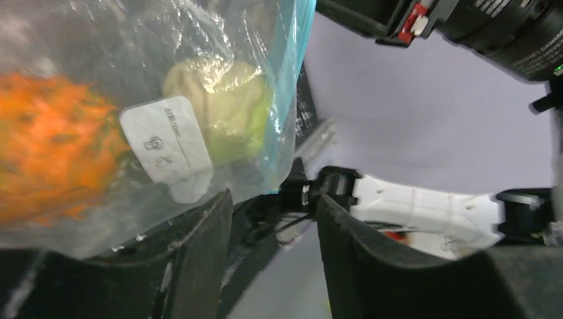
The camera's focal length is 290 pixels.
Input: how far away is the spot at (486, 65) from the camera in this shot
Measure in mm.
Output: 523
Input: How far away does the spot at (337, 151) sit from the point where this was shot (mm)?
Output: 775
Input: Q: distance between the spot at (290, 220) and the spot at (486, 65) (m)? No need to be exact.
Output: 0.46
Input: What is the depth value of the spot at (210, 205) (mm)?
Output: 126
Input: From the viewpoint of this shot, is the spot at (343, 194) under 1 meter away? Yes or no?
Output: yes
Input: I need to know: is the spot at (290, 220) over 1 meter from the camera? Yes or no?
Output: no
